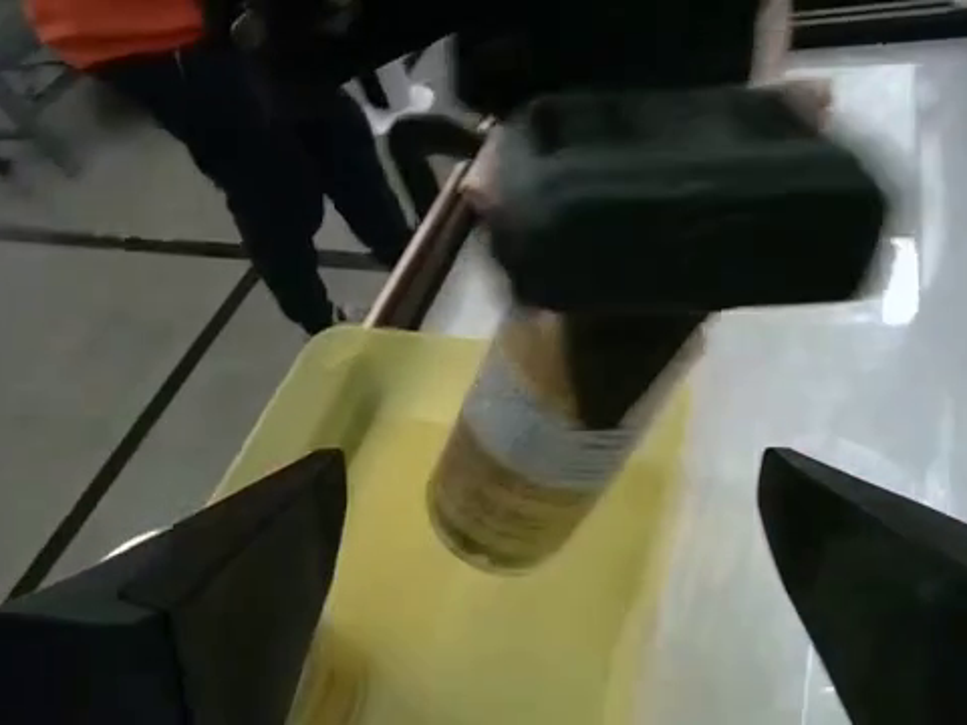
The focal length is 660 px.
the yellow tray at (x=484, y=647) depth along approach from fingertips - 4.8 inches
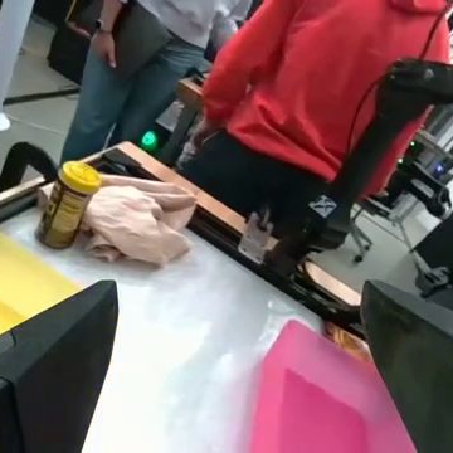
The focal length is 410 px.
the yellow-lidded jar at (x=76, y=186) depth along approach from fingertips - 14.3 inches
